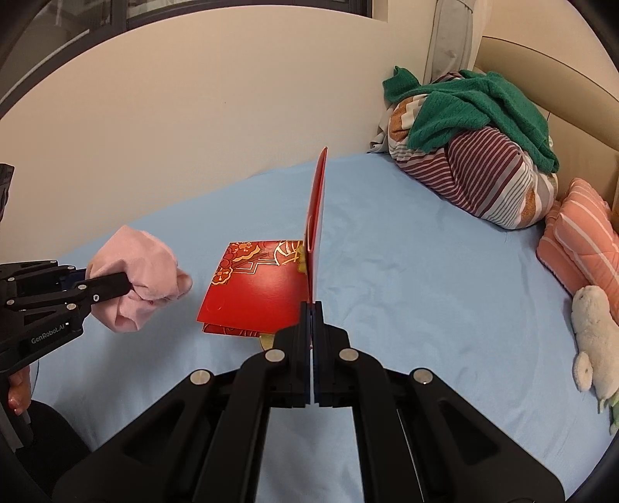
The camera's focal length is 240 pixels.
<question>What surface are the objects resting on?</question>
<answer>A bed with a light blue sheet</answer>
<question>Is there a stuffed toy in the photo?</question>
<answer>Yes, at the right edge</answer>
<question>What's the distance between the green knitted towel at column 476, row 108 and the bundled striped maroon-and-white duvet at column 484, row 182?</question>
<answer>0.194 m.</answer>
<question>Is the green knitted towel at column 476, row 108 or is the pink cloth at column 143, row 283 the farther one from the camera?</question>
<answer>The green knitted towel.</answer>
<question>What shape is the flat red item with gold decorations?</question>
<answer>It looks roughly square, with straight edges.</answer>
